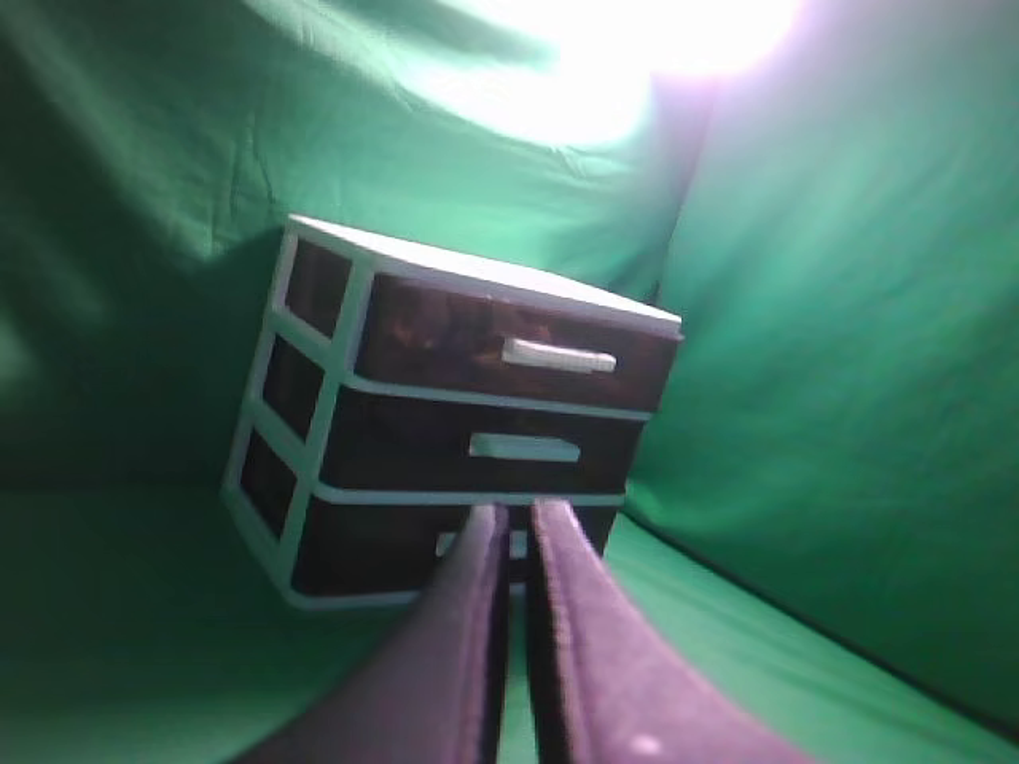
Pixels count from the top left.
the drawer at 390,441, width
[a] 37 millimeters
[b] 76 millimeters
[c] 9 millimeters
[d] 18 millimeters
b
Not the pixel distance, the real one: how far is the drawer at 390,441 from the handle at 518,350?
[a] 250 millimeters
[b] 61 millimeters
[c] 123 millimeters
c
